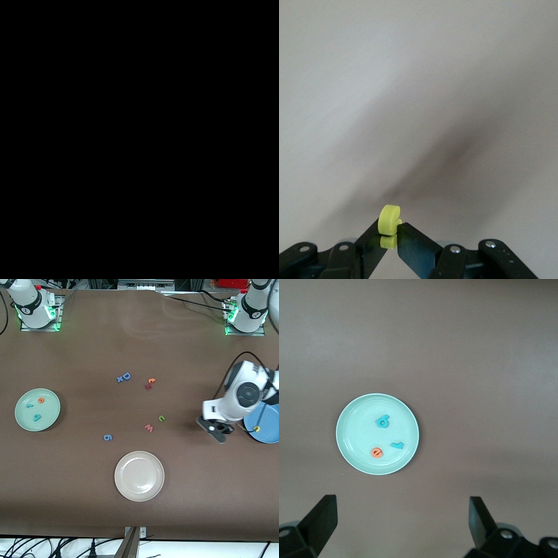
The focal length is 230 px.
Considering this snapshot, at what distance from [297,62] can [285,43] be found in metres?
0.018

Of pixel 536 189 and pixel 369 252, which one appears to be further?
pixel 536 189

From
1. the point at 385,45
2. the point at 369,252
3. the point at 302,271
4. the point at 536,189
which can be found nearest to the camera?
the point at 302,271

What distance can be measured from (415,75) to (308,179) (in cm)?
13.2

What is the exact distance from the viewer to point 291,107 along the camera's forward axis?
190mm

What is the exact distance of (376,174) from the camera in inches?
8.07

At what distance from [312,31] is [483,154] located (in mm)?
182

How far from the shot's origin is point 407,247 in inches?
4.61

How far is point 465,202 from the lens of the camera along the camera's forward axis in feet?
0.711

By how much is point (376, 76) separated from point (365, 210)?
122 millimetres

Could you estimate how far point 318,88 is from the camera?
19.1 centimetres

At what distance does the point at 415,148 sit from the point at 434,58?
0.080 m

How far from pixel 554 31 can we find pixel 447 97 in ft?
0.359

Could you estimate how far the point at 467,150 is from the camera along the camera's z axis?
211mm

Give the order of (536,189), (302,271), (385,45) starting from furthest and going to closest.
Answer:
(536,189), (385,45), (302,271)

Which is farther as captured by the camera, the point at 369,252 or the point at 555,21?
the point at 555,21

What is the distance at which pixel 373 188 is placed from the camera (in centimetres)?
20.6

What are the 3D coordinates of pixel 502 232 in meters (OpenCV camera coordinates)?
(0.082, 0.092, 0.225)

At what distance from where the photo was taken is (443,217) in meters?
0.217

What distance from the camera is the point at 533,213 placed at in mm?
225

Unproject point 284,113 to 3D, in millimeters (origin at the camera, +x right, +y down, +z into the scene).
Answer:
(-116, -22, 190)

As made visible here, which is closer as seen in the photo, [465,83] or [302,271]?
[302,271]

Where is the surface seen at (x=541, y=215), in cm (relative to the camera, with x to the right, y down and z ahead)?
(12.0, 7.4, 22.6)
